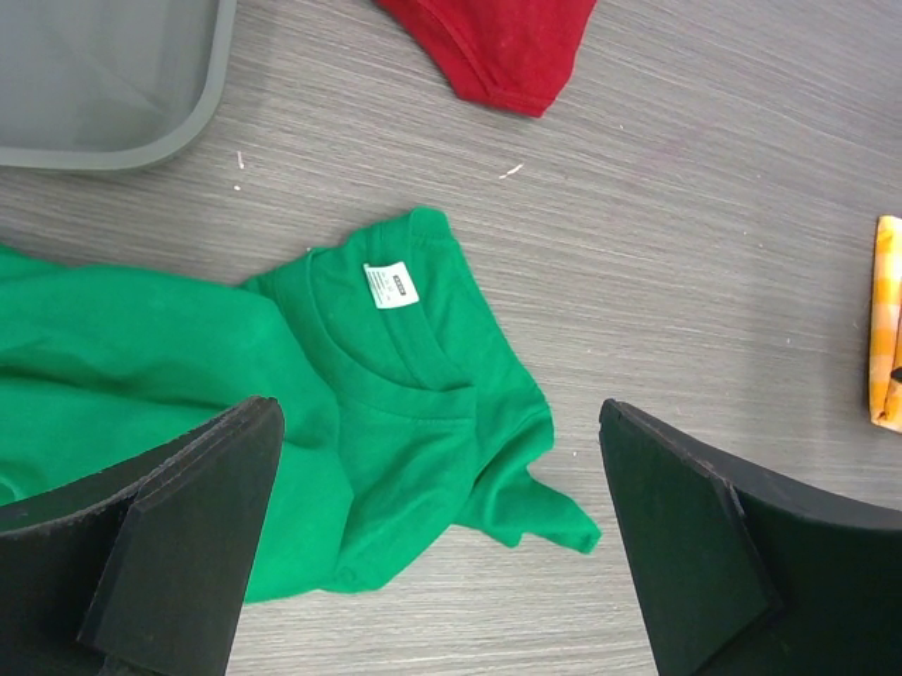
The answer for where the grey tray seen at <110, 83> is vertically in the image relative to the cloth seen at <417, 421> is up.
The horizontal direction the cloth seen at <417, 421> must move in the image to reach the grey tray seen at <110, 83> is left.
